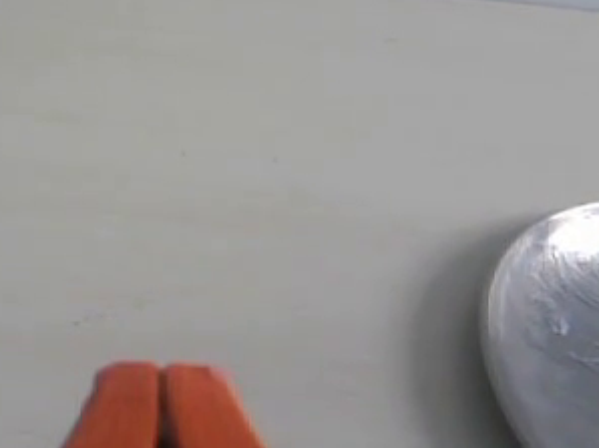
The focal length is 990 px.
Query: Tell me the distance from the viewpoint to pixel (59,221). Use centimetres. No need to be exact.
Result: From the lens, pixel (59,221) is about 41 centimetres away.
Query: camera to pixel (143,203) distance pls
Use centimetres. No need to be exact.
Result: The depth of pixel (143,203) is 43 centimetres.
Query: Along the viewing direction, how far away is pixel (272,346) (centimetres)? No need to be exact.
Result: From the lens, pixel (272,346) is about 38 centimetres away.
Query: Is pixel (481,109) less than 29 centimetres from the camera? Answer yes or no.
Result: No.
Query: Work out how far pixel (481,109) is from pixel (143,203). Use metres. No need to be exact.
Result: The direct distance between pixel (481,109) and pixel (143,203) works out to 0.22 metres.
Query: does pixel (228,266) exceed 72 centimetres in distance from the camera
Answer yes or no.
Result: No.
